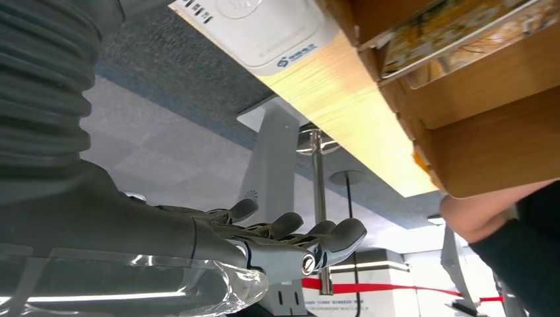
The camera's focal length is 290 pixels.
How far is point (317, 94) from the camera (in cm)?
32.1
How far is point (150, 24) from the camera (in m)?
1.13
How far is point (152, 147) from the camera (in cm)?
204.7
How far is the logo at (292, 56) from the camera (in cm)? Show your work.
Physical span ≈ 3.7 cm
Endpoints: (277, 66), (314, 44)
Apparent span = sqrt((314 - 277)^2 + (66 - 44)^2) = 43 px
Depth = focal length * physical span / apparent span = 290 * 3.7 / 43 = 25.0 cm
